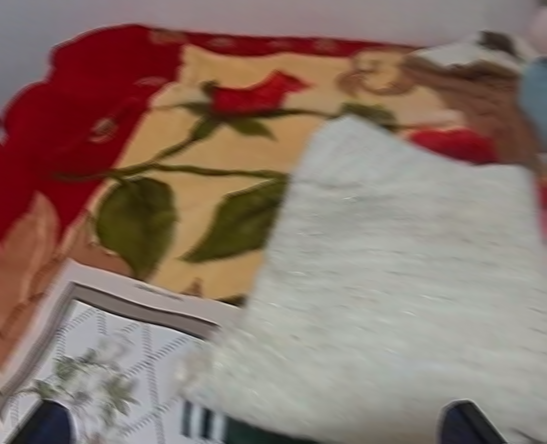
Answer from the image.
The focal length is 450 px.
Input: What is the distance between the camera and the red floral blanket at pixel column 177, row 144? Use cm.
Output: ~70.4 cm
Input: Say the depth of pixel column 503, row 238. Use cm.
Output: ~33.1 cm
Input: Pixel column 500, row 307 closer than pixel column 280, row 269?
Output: Yep
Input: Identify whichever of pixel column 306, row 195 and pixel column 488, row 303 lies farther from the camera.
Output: Pixel column 306, row 195
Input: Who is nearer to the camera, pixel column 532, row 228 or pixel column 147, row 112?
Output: Pixel column 532, row 228
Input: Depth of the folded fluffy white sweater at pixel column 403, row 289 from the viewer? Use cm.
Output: ~32.0 cm
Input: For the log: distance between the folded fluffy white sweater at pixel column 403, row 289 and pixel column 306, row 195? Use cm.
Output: ~12.0 cm
